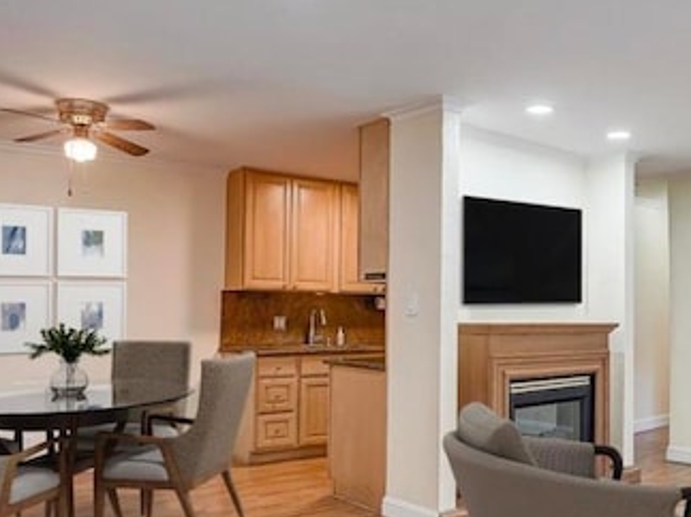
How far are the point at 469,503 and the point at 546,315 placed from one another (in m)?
2.70

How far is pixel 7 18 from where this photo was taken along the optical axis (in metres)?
3.24

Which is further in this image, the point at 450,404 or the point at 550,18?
the point at 450,404

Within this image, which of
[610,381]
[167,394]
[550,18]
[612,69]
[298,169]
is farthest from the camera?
[298,169]

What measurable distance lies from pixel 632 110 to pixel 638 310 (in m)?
3.79

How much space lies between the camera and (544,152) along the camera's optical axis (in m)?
5.15

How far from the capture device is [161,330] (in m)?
6.04

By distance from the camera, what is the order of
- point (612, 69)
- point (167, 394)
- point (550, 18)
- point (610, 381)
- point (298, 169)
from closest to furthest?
1. point (550, 18)
2. point (612, 69)
3. point (167, 394)
4. point (610, 381)
5. point (298, 169)

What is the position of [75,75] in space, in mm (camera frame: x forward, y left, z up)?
(3961, 1326, 902)

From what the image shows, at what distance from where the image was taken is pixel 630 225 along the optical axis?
5165 mm

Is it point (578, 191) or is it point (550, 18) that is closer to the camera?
point (550, 18)

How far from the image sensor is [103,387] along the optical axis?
4543mm

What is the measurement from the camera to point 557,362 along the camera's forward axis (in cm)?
448

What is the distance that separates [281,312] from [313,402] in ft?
3.05

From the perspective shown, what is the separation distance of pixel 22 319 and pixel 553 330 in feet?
12.3

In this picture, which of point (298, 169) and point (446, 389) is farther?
point (298, 169)

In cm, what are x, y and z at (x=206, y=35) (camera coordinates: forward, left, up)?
(333, 58, 95)

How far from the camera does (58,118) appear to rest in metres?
4.55

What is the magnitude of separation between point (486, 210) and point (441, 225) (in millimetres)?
711

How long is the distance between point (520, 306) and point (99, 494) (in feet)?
9.13

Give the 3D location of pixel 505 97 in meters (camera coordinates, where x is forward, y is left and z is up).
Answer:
(4.03, -0.90, 0.89)

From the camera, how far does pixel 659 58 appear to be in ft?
10.9

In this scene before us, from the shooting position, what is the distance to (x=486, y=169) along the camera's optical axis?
479cm
